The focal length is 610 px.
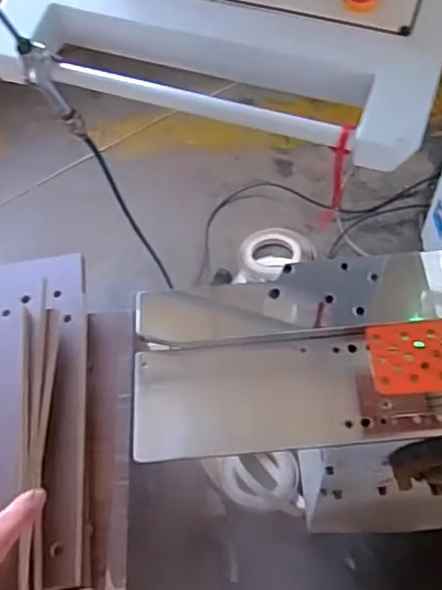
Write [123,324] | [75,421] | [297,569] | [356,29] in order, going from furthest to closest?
[297,569] > [123,324] > [75,421] > [356,29]

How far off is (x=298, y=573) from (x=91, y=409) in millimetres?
905

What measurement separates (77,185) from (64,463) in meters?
1.653

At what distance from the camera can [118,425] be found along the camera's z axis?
725 millimetres

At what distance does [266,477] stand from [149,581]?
350 millimetres

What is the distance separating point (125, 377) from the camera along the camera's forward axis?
2.460 ft

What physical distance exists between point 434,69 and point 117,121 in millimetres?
1756

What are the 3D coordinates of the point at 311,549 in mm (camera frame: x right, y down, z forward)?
(209, 584, 1428)

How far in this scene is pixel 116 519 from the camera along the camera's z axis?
0.675 m

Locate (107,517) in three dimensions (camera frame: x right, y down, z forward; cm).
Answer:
(-12.2, 23.8, 67.6)

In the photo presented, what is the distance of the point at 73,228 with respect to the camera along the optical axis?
2.178 metres

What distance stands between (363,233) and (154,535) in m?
1.071

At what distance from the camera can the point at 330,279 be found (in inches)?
30.82

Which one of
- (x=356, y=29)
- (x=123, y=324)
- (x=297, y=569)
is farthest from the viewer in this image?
(x=297, y=569)

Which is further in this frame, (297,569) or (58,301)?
(297,569)

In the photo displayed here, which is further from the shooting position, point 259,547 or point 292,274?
point 259,547

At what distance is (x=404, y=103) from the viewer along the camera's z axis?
0.590 m

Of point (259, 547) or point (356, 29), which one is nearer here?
point (356, 29)

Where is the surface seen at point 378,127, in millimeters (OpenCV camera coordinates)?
(153, -162, 577)

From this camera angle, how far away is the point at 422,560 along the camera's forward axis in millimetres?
1334

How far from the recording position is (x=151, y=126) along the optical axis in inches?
87.11

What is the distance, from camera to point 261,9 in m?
0.645

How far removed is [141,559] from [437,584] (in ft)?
2.155
